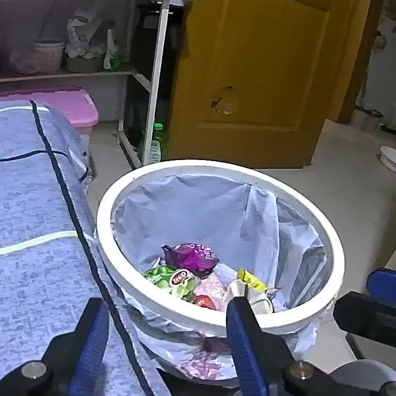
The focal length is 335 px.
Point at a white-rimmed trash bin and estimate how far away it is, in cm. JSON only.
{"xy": [323, 237], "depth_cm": 32.6}
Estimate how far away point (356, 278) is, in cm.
103.2
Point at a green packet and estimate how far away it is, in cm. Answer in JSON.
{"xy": [171, 278], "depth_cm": 30.9}
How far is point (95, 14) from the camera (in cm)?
96.8
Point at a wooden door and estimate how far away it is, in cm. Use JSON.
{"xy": [274, 10], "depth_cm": 106.6}
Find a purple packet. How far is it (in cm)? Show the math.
Location: (190, 255)
Edge pixels: (163, 246), (215, 265)
Size in the image = √((215 − 163)² + (265 − 246)²) = 55 px
Physical size ≈ 6.3 cm
Depth = focal length × physical size ÷ size in the image = 335 × 6.3 ÷ 55 = 38.4 cm
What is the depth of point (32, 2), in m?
1.047
